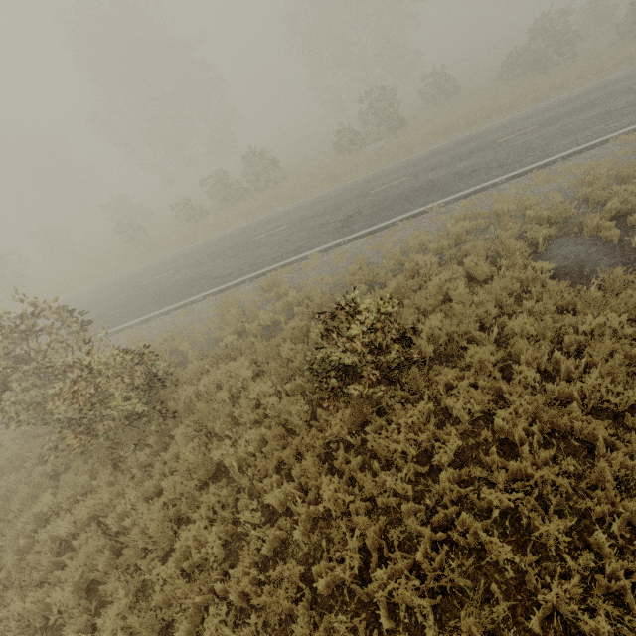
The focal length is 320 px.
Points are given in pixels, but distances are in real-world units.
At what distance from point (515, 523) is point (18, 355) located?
10.1 metres

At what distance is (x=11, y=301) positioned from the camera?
21.9 m

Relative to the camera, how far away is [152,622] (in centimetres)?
421

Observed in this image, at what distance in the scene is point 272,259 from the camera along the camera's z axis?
40.4 feet

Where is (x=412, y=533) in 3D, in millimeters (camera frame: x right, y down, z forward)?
(1261, 2860, 4227)

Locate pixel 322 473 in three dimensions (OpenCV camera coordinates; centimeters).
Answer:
(7, 249, 509)

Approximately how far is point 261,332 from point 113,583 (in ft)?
18.9

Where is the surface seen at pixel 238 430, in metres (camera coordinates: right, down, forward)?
(-1.62, 2.29, 6.46)

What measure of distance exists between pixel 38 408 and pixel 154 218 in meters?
27.5

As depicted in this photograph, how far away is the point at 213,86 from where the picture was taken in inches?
1323

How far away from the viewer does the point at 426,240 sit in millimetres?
9469

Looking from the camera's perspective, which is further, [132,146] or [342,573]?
[132,146]

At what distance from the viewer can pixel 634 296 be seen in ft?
17.2

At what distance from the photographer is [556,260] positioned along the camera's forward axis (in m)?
7.48

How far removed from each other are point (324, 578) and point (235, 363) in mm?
4568

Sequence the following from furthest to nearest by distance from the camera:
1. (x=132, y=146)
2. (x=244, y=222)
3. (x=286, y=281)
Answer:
1. (x=132, y=146)
2. (x=244, y=222)
3. (x=286, y=281)

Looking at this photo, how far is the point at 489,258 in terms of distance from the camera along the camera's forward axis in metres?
8.16

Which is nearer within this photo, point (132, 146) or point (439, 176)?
point (439, 176)

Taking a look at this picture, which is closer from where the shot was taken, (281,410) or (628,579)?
(628,579)

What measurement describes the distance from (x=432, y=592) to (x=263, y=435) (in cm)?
349

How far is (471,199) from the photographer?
10984 millimetres

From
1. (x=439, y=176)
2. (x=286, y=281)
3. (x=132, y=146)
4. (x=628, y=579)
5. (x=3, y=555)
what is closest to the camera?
(x=628, y=579)
